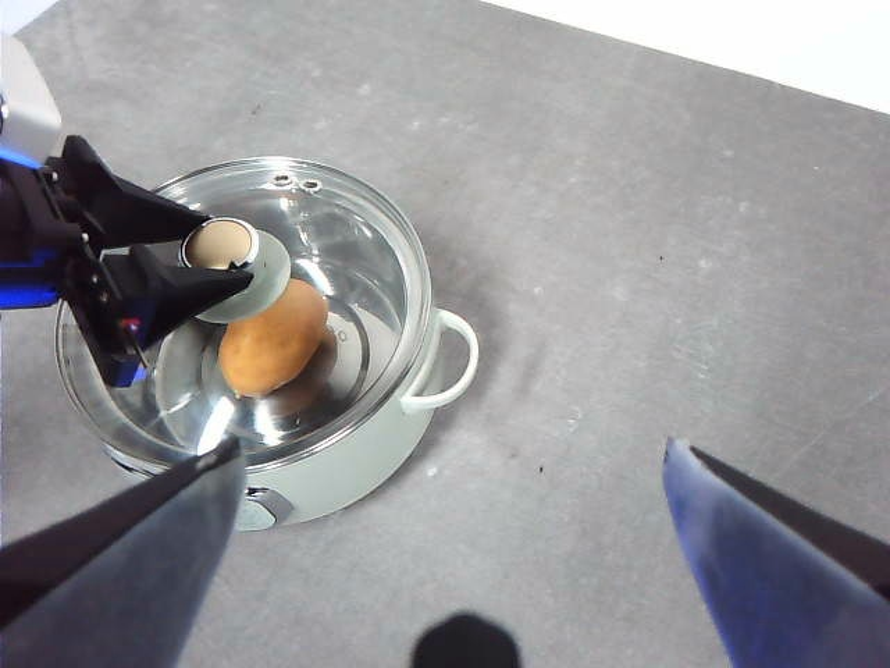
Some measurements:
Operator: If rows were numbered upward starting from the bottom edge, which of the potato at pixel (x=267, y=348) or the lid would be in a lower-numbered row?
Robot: The potato.
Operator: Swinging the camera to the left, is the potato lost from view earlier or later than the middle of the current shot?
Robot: Later.
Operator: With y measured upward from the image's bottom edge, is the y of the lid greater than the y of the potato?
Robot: Yes.
